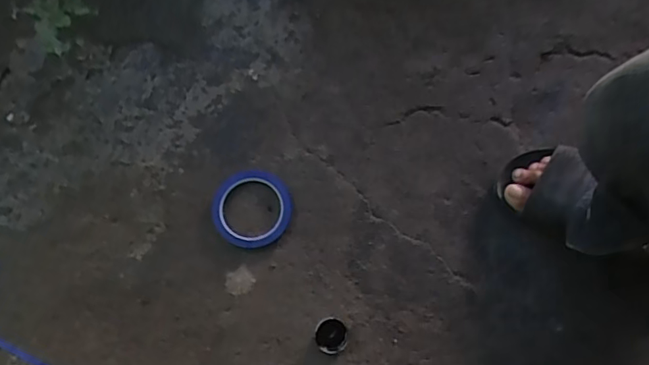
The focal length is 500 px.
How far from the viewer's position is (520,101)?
0.688m

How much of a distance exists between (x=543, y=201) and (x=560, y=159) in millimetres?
61

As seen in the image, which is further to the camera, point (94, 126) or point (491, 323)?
point (94, 126)

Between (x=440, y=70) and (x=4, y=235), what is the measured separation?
0.620 meters

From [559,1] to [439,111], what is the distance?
0.242 m

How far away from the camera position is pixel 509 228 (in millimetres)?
636

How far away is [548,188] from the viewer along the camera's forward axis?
0.613 meters

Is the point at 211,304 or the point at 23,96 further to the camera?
the point at 23,96

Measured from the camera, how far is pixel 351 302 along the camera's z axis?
630 mm

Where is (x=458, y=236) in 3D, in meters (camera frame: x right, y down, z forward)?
(0.171, 0.069, 0.643)

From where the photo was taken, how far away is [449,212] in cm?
65.4

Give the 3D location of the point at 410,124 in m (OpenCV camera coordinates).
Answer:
(0.115, -0.077, 0.675)

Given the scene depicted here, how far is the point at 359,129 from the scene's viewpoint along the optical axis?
2.221ft

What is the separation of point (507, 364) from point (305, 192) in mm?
327

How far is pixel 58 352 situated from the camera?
2.054 feet

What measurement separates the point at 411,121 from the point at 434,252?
0.176 metres

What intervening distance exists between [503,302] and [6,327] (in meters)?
0.624

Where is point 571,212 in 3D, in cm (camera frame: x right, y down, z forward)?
(29.2, 3.5, 59.5)

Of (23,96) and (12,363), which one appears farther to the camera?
(23,96)

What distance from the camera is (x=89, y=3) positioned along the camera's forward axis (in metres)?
0.715

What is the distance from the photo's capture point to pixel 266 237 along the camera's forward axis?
648 mm
